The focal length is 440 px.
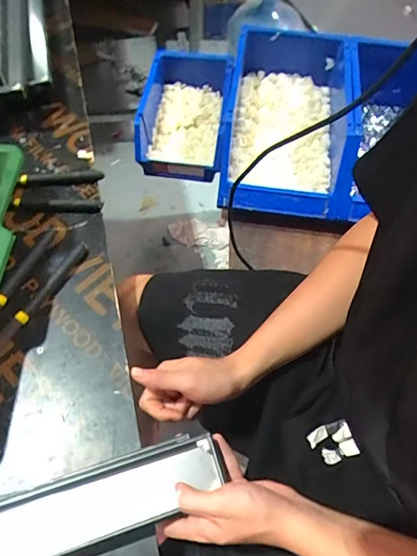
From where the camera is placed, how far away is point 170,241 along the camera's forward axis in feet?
4.64

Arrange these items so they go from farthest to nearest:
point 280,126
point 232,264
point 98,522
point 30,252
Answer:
point 280,126, point 232,264, point 30,252, point 98,522

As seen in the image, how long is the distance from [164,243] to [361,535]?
112.1cm

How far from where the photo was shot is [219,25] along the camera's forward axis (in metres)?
1.58

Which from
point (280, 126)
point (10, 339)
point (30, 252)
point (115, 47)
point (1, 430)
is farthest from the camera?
point (115, 47)

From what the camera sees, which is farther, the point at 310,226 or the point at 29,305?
the point at 310,226

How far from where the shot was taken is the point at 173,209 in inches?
59.27

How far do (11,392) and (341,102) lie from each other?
732 mm

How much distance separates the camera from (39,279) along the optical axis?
1.867ft

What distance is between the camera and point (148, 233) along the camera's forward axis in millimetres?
1420

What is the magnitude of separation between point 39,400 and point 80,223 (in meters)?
0.24

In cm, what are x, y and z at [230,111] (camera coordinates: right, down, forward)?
(3.4, -26.3, 69.7)

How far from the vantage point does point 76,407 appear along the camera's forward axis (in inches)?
19.54

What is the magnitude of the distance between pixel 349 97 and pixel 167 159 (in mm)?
329

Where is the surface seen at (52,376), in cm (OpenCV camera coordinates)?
(-18.0, 11.4, 51.2)

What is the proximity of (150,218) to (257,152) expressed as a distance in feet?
2.28

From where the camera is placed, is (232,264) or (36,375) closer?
(36,375)

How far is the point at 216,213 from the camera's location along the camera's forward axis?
1.45 meters

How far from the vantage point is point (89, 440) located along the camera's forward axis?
0.48 meters

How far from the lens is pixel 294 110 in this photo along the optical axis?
826 millimetres

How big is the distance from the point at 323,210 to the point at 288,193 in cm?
6.5

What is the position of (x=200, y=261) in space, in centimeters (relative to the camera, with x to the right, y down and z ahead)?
(-2.5, -5.2, 142.2)

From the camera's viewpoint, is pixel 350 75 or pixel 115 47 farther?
pixel 115 47
